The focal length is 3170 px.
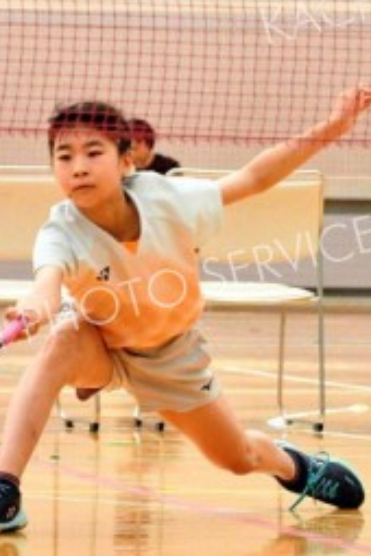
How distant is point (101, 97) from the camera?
2548cm

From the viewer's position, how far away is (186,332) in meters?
8.86

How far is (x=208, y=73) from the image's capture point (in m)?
25.2

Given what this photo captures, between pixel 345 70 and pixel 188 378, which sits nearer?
pixel 188 378

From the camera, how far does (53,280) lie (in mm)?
8149

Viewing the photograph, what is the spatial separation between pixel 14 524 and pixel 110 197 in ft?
2.99

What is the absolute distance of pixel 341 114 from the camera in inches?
320

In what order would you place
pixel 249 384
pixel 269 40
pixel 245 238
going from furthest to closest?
pixel 269 40 → pixel 249 384 → pixel 245 238

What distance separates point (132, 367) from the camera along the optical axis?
8.85 metres

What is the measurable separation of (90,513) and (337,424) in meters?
4.09

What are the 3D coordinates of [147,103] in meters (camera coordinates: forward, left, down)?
(24.57, 0.30, -1.35)

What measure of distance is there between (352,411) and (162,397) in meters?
5.21

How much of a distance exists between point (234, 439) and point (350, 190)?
16.9 m

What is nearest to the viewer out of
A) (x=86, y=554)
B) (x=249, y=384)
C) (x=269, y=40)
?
(x=86, y=554)

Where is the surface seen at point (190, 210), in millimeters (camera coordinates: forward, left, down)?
(8662, -15, -185)

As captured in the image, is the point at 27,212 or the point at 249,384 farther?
the point at 249,384

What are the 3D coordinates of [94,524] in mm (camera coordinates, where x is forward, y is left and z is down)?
(8830, 252, 688)

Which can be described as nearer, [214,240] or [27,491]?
[27,491]

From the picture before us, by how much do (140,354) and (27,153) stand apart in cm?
1740

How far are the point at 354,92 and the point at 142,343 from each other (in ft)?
3.39

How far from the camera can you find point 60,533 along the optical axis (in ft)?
28.1

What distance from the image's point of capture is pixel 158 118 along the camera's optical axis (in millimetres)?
24636

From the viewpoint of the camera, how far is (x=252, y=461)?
9.14 m
